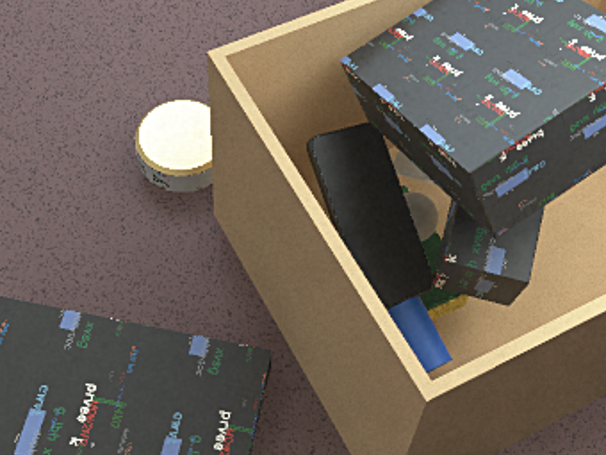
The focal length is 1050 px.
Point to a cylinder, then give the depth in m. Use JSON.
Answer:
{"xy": [419, 332], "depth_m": 0.819}

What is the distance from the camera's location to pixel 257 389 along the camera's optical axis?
2.709ft

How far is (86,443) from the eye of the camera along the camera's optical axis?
0.80 metres

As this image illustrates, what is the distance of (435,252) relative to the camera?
891 mm

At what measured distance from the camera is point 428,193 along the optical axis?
961 millimetres

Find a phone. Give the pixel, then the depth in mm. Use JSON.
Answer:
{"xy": [371, 211], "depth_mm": 823}

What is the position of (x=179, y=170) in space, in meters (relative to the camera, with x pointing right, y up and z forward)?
(-0.109, 0.050, 0.924)

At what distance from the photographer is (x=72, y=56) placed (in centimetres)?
103.0

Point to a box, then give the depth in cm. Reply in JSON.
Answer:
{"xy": [510, 91], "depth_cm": 69.8}

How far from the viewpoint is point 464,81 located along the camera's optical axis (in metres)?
0.73

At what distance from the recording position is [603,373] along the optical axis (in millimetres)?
802

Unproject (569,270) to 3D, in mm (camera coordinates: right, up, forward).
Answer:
(233, -37, 926)

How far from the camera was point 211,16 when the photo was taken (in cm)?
106.6
